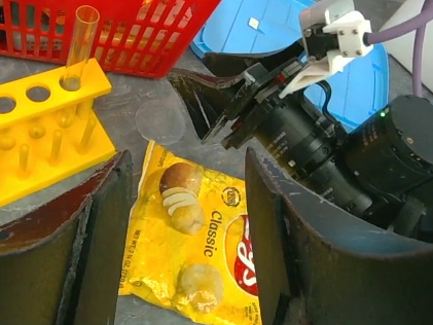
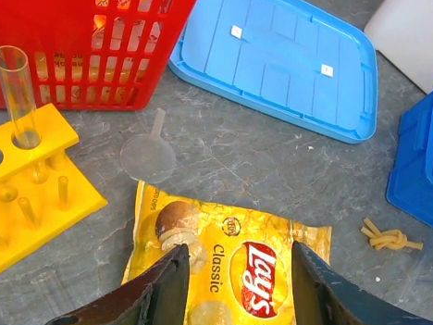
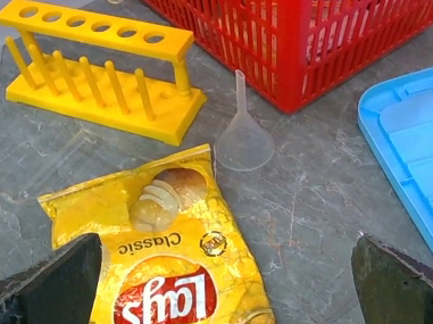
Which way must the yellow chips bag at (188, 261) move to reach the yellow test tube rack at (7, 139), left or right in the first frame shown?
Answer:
Left.
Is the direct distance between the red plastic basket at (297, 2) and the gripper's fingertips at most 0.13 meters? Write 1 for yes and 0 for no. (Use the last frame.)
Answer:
0
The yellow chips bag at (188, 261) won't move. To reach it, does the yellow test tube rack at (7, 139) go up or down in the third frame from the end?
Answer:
Down.
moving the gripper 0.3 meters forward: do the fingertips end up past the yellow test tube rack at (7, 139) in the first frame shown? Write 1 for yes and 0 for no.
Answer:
1
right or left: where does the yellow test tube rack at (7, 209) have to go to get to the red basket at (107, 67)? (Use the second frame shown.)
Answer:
Right.
